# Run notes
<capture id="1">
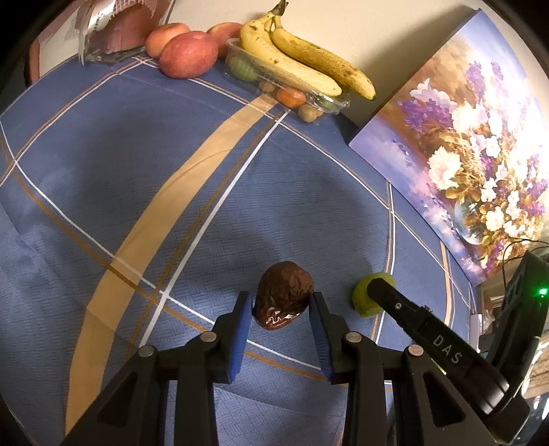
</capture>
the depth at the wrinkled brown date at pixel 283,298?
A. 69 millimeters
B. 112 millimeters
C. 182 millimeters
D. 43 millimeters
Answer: B
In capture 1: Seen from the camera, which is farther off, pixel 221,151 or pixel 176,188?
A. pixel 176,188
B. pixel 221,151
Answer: B
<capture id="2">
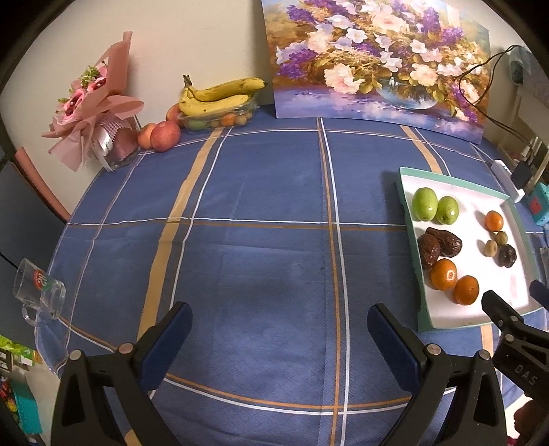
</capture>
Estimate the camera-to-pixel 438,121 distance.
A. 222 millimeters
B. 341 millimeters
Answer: B
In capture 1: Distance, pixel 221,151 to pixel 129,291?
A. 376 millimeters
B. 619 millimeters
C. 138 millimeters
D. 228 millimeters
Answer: C
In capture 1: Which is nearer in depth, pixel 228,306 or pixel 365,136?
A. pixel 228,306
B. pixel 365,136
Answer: A
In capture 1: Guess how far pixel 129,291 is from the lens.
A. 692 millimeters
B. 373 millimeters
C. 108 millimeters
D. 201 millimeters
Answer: C
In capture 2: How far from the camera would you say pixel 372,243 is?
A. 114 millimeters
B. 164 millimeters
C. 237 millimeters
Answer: C
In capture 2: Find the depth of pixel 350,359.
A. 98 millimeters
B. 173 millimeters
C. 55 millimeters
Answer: B
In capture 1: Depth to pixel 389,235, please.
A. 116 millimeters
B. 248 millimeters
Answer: B
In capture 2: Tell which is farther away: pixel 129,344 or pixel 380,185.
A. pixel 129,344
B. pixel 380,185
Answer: B
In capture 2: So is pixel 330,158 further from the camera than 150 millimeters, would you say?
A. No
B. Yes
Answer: B
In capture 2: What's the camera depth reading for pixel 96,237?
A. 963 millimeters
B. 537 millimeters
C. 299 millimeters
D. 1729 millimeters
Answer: C
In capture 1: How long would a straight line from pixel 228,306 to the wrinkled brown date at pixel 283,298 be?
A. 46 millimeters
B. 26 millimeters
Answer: A
